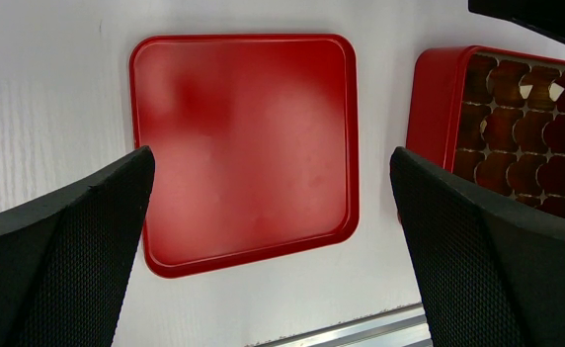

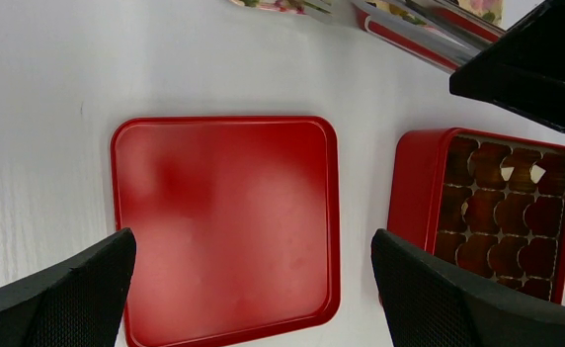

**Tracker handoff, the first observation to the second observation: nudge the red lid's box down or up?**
down

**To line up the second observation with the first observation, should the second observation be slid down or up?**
up

